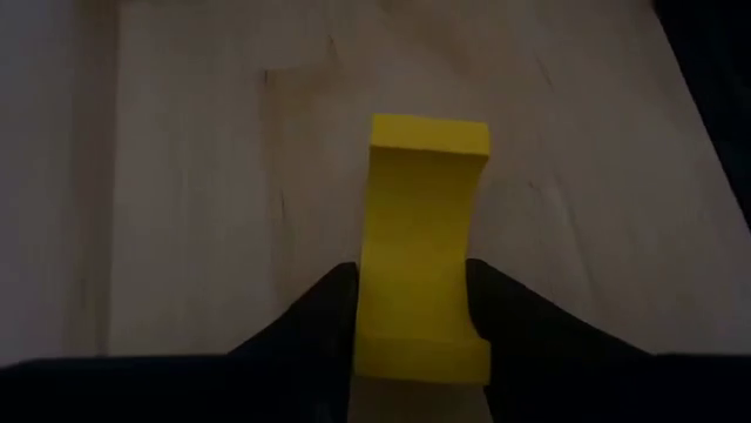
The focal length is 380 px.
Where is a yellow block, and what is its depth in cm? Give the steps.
Position in the image: (418, 342)
Edges: (420, 380), (438, 120)
Size in pixels = √((438 − 420)² + (380 − 120)²) = 261 px
Real size ≈ 5.7 cm
Depth = focal length × real size / size in pixels = 380 × 5.7 / 261 = 8.3 cm
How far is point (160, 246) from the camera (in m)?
0.096
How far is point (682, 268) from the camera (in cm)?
9.7
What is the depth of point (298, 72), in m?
0.109
